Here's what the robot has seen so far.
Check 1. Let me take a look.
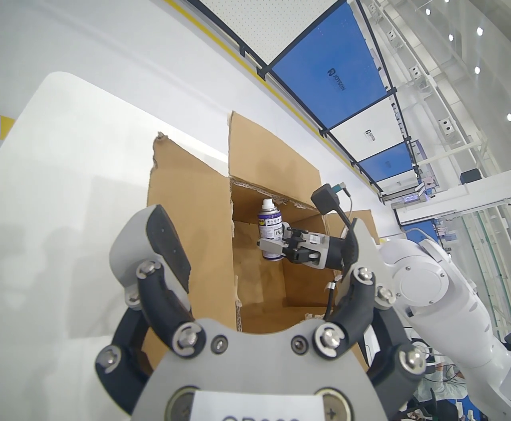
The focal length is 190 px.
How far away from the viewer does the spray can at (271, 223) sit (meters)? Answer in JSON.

{"result_m": 0.347}

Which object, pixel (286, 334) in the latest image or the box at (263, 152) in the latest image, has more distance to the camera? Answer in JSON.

{"result": "box at (263, 152) in the latest image"}

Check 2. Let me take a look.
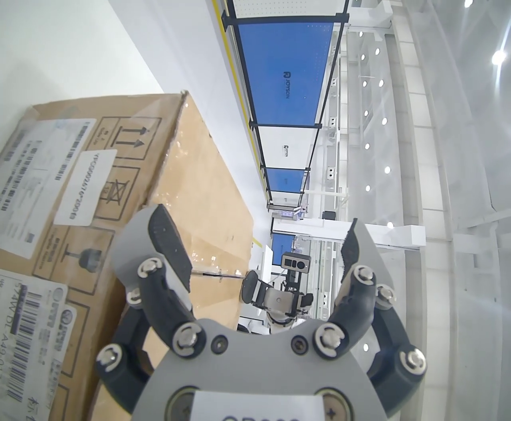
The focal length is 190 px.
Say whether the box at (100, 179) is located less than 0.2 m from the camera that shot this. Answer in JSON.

{"result": true}

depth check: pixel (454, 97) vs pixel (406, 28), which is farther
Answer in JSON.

{"result": "pixel (406, 28)"}

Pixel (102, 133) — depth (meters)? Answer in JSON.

{"result_m": 0.125}

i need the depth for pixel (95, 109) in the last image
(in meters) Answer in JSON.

{"result_m": 0.134}

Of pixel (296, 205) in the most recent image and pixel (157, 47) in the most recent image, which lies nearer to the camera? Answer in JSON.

{"result": "pixel (157, 47) in the most recent image"}

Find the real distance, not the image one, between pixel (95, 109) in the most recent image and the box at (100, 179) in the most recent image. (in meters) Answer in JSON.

{"result_m": 0.066}

